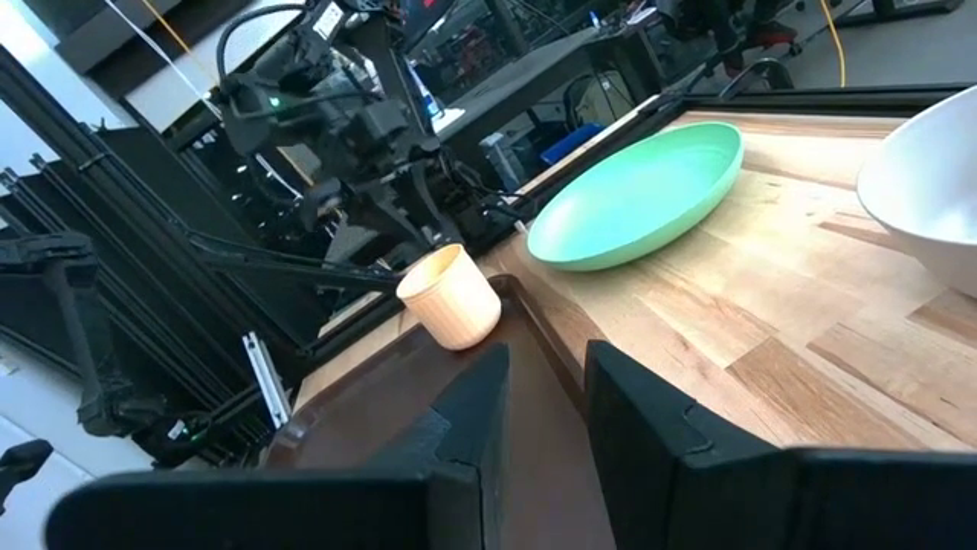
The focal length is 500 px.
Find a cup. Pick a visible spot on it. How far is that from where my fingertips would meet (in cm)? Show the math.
Where the fingertips would meet: at (544, 359), depth ≈ 10.9 cm
Cup: at (446, 292), depth ≈ 50.1 cm
Forward = object depth - fingertip depth = 50.1 - 10.9 = 39.2 cm
Right of the fingertips ≈ -6.1 cm
Down from the fingertips ≈ -0.1 cm
Total distance = sqrt(forward^2 + right^2 + down^2) = sqrt(39.2^2 + (-6.1)^2 + (-0.1)^2) = 39.7 cm
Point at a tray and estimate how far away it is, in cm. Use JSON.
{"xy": [354, 417], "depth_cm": 56.7}
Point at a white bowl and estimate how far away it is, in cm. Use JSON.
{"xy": [918, 177], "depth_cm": 30.3}
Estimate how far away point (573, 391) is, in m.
0.38
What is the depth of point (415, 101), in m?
0.74
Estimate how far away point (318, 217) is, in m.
0.49
